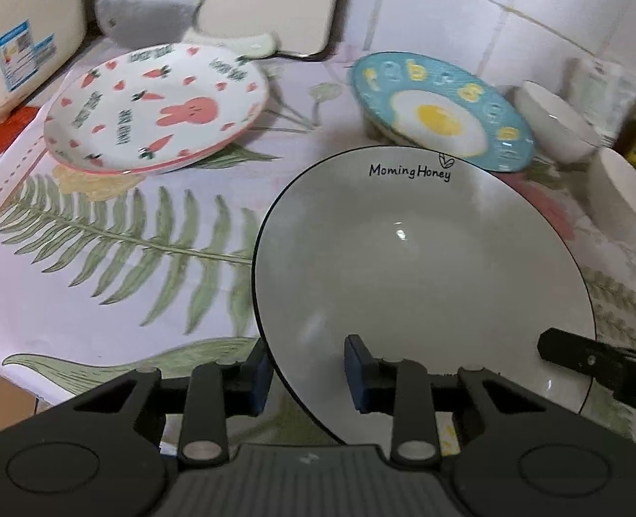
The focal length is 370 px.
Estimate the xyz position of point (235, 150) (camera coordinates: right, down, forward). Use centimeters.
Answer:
(-6.8, -9.0, 29.0)

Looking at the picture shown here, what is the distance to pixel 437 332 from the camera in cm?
19.3

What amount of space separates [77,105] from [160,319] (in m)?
0.24

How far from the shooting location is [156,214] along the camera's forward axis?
24.5 centimetres

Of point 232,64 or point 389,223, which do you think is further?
point 232,64

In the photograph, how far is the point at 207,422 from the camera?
0.227 feet

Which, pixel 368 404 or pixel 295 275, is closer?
pixel 368 404

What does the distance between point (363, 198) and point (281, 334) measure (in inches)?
4.05

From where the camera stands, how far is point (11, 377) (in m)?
0.16

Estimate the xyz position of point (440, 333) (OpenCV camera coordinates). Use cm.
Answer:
(6.8, 4.1, 19.2)

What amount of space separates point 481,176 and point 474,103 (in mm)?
218

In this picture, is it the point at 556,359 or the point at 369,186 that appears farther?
the point at 369,186

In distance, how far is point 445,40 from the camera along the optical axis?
1.282 feet

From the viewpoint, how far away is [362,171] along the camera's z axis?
21.6 centimetres

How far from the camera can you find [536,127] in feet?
1.09

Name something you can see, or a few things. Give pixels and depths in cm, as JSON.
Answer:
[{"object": "blue egg plate", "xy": [440, 109], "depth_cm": 37.3}, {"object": "tablecloth", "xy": [107, 270], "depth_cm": 21.5}, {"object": "white plate", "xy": [420, 270], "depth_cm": 21.4}, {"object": "bunny plate", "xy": [156, 109], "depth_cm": 30.0}]

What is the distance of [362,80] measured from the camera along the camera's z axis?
0.34 metres

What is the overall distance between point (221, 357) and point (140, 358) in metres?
0.05
